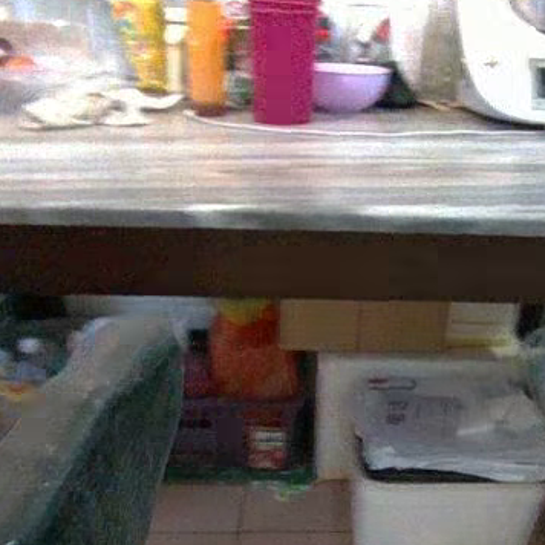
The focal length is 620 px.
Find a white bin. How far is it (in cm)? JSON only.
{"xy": [409, 525], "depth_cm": 96.9}
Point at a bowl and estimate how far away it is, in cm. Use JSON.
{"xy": [345, 86], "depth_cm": 88.8}
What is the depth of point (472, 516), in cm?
96.3
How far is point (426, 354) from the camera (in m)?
1.099
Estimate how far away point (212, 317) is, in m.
1.237
